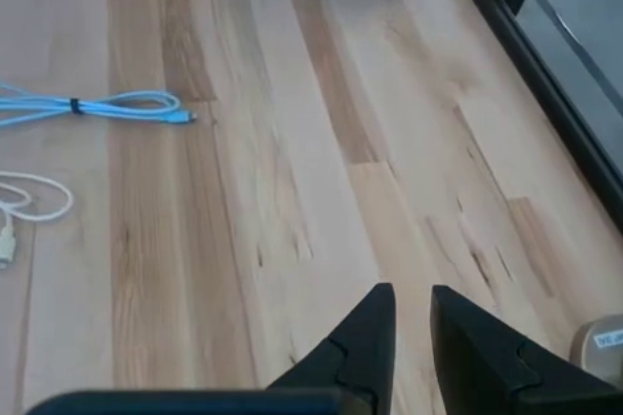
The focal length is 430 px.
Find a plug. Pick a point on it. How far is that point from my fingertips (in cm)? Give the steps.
Where the fingertips would meet: pixel (413, 302), depth ~ 10.9 cm
Plug: pixel (3, 254), depth ~ 26.6 cm
Forward = object depth - fingertip depth = 26.6 - 10.9 = 15.7 cm
Right of the fingertips ~ -24.0 cm
Down from the fingertips ~ -0.3 cm
Distance = sqrt(forward**2 + right**2 + down**2) = sqrt(15.7**2 + (-24.0)**2 + (-0.3)**2) = 28.7 cm
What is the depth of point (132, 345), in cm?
25.7
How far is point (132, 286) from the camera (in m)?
0.275
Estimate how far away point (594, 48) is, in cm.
217.5
